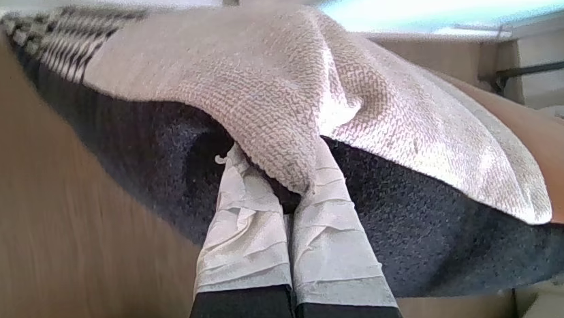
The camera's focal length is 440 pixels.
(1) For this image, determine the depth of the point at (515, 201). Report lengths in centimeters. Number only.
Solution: 20.4
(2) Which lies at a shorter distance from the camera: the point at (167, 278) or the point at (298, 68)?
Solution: point at (298, 68)
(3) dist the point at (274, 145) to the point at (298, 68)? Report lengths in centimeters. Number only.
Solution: 2.8
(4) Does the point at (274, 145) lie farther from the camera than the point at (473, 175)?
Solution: No
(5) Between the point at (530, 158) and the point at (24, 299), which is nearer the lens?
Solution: point at (530, 158)
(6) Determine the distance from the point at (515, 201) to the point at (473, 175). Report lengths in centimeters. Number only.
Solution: 3.5
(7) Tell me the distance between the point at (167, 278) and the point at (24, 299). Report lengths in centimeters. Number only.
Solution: 24.9
